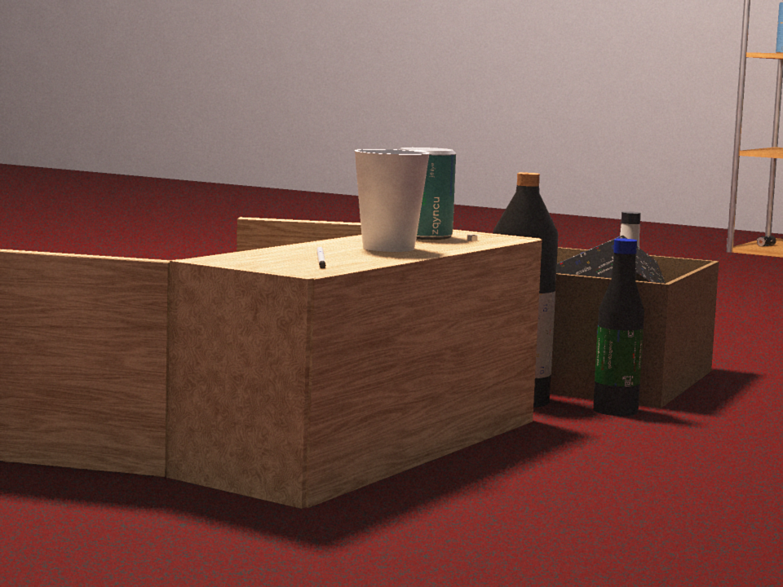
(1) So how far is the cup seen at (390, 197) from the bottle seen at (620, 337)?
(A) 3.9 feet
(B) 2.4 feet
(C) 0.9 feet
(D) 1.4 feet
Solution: D
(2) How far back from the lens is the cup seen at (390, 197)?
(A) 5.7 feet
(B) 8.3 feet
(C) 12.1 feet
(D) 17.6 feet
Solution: A
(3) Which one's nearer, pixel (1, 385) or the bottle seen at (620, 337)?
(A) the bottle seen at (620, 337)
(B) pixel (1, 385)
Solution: B
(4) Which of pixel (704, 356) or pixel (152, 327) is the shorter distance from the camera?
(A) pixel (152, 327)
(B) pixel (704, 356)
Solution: A
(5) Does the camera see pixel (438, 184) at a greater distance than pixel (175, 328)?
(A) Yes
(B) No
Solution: A
